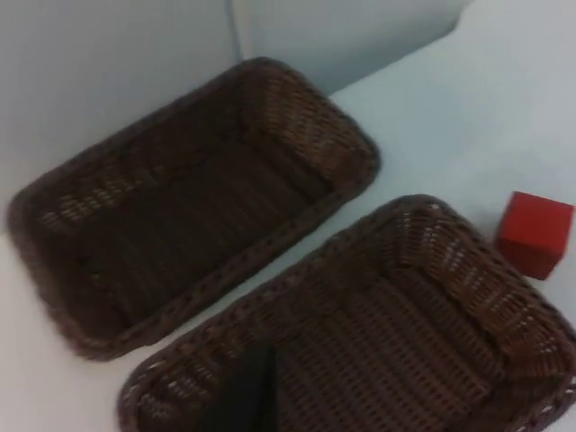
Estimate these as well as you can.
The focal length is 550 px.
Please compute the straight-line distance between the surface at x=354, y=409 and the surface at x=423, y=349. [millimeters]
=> 73 millimetres.
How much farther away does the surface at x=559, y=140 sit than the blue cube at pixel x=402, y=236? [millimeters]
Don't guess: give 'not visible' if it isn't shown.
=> not visible
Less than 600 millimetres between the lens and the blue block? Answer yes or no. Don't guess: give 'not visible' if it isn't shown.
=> not visible
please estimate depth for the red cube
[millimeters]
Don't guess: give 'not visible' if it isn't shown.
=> 441 millimetres.
